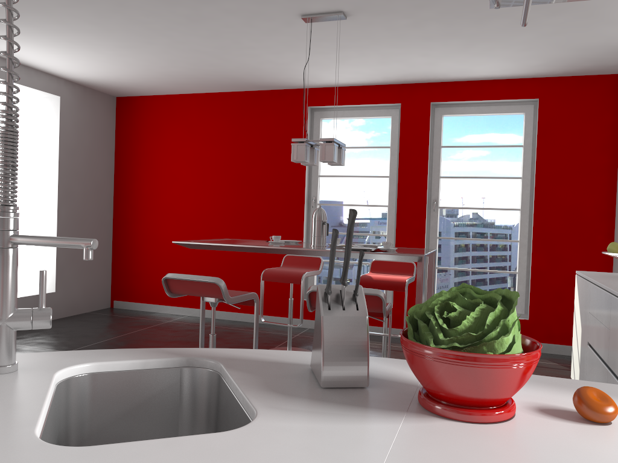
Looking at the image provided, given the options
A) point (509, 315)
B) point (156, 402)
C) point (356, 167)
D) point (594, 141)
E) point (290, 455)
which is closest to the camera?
point (290, 455)

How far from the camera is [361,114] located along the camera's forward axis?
5.71 meters

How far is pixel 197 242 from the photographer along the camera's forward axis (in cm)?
361

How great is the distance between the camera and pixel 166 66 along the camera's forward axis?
514cm

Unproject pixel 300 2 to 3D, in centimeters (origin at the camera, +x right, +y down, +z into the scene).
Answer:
(-6, -150, 349)

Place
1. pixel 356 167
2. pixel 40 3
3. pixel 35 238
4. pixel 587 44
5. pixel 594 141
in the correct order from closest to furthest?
pixel 35 238 → pixel 40 3 → pixel 587 44 → pixel 594 141 → pixel 356 167

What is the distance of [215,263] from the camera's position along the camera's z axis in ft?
20.2

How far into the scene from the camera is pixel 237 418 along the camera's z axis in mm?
946

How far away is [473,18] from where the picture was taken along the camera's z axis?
144 inches

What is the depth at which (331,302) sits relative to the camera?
1.01 m

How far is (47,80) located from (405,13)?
389cm

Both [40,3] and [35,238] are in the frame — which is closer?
[35,238]

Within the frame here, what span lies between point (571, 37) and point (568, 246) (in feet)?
6.40

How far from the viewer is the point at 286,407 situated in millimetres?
867

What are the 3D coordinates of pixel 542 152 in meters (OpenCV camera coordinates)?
(2.21, -0.74, 5.05)

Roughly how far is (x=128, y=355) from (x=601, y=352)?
271 centimetres

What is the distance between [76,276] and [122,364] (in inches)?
215

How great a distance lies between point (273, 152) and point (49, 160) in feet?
7.95

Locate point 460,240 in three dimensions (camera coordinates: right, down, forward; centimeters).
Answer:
(154, 9, 541)

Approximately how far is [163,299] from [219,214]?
1254 mm

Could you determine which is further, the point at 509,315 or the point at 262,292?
the point at 262,292

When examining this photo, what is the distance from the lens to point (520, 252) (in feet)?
17.1

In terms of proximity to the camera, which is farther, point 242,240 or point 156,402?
point 242,240
